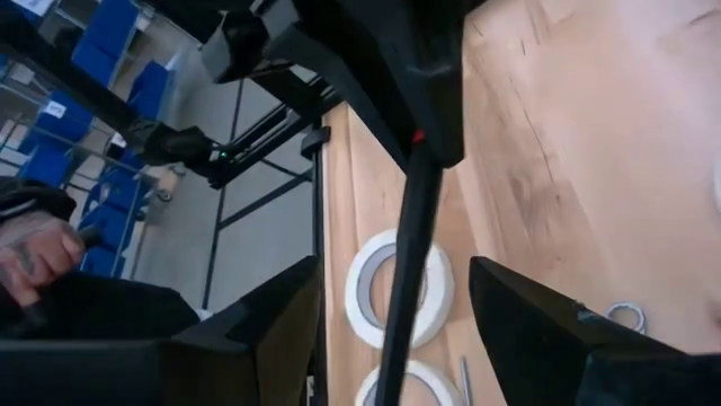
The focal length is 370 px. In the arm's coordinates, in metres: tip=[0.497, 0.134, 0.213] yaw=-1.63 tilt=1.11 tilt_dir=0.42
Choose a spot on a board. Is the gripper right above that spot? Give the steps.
Board: at (577, 201)
Where the gripper would land: (589, 355)
Error right in the image ≈ 0.025 m (measured parallel to the ground, though from here the point appears left of the landing spot)
Error up in the image ≈ 0.109 m
Image right, in the arm's axes = (cos(yaw), sin(yaw)) = (cos(-1.63), sin(-1.63)) = (-0.059, -0.998)
Image up, in the arm's axes = (-sin(yaw), cos(yaw)) = (0.998, -0.059)
Move = error right × image right + error up × image up = 0.025 × (-0.059, -0.998) + 0.109 × (0.998, -0.059) = (0.107, -0.031) m
Target = tip + move = (0.497, 0.134) + (0.107, -0.031) = (0.604, 0.103) m
Length of the move = √(0.107² + (-0.031)²) = 0.111 m
Lined up (within 0.02 m)? 0.111 ≥ 0.02, so no
